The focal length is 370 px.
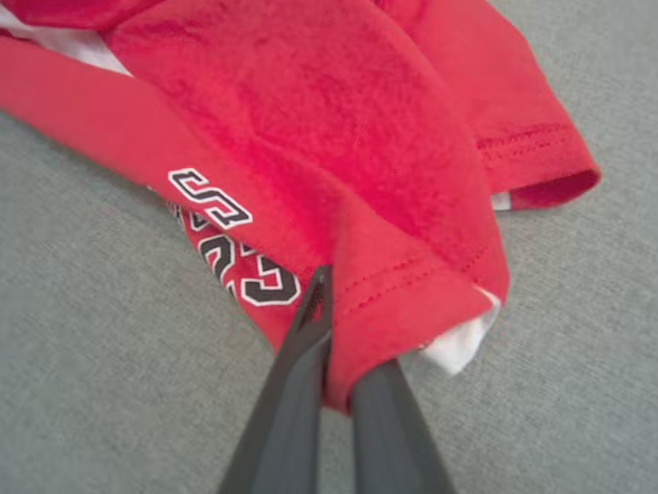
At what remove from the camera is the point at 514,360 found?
0.139 metres

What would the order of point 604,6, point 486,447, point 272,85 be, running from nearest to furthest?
point 486,447 → point 272,85 → point 604,6

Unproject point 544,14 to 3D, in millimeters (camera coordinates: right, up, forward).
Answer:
(122, 132, 204)

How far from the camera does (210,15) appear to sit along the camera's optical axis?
158 millimetres

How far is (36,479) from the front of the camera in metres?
0.139

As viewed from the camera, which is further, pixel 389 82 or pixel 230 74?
pixel 230 74

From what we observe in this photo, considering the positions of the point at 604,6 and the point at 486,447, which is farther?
the point at 604,6

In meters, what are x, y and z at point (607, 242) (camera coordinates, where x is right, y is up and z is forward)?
(0.117, 0.002, 0.154)

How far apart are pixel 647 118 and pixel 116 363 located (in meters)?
0.268

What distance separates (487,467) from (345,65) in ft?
0.514

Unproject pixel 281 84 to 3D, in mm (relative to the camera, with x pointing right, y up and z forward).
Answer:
(-20, 67, 151)

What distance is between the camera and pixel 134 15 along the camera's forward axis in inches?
6.68

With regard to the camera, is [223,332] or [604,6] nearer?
[223,332]

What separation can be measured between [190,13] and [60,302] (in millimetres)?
138

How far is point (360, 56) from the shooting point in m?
0.139

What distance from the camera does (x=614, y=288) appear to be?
0.148 meters

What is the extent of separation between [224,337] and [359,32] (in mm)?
128

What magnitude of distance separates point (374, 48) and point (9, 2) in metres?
0.172

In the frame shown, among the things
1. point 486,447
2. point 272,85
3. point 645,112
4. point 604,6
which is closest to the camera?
point 486,447

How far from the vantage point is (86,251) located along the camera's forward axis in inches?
6.09

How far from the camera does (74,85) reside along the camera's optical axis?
0.150 meters

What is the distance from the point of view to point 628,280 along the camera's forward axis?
0.149m

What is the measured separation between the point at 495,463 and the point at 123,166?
0.172 meters
